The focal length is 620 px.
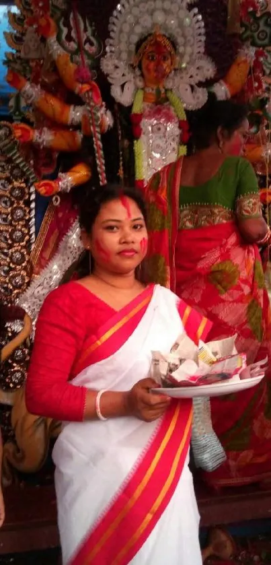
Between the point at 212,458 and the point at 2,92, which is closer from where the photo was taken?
the point at 212,458

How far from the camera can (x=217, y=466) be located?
2227 millimetres

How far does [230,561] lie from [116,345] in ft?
4.43

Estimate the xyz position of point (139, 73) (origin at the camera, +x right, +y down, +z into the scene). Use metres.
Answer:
(0.02, -0.94, 2.80)

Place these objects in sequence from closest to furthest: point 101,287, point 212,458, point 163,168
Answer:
point 101,287 → point 212,458 → point 163,168

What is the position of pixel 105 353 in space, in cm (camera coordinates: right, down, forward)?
(-7, 16, 143)

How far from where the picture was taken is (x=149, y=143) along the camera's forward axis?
2.79 metres

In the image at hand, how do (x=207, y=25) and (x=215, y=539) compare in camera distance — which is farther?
(x=207, y=25)

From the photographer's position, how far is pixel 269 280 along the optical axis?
2.70 meters

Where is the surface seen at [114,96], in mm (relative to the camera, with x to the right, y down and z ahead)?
(-92, -818, 2746)

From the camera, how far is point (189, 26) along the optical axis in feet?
9.11

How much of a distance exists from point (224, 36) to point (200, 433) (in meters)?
1.83

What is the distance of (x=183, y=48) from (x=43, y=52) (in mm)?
623

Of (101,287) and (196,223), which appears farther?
(196,223)

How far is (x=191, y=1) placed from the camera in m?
2.83

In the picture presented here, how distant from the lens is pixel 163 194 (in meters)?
2.52

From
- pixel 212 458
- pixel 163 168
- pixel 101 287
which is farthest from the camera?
pixel 163 168

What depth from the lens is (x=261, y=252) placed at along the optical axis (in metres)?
2.86

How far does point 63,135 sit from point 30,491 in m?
1.49

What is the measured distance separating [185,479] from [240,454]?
0.97m

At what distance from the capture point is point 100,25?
9.29 feet

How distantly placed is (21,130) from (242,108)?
936mm

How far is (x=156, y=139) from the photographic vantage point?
9.15 ft
